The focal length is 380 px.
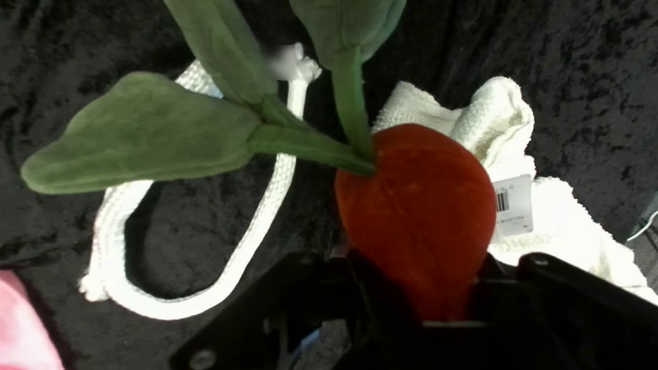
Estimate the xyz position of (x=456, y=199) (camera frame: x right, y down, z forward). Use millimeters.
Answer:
(40, 4, 121)

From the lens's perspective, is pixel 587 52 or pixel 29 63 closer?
pixel 29 63

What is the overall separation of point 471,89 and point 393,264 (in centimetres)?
19.9

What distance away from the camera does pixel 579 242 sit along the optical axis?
0.29 metres

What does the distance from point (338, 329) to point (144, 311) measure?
150mm

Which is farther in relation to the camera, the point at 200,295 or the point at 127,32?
the point at 200,295

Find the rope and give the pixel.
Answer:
(167, 309)

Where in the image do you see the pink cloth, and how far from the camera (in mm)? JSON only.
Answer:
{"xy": [22, 326], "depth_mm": 248}

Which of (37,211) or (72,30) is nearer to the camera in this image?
(72,30)

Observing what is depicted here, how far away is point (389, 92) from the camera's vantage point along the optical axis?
25.9cm

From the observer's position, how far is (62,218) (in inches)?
9.60

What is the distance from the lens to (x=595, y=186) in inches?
12.68

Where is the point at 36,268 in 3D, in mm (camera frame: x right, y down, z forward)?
(-195, 54, 250)

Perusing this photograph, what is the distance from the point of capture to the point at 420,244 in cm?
11.5

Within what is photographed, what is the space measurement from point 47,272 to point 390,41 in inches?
10.84

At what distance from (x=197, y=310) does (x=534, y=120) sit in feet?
0.95

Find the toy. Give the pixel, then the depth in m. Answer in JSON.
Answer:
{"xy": [421, 205], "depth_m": 0.121}

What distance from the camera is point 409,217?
4.71 inches

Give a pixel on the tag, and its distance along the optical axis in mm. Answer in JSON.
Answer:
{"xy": [513, 203], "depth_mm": 264}

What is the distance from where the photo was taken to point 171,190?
251mm

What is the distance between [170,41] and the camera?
0.22 meters
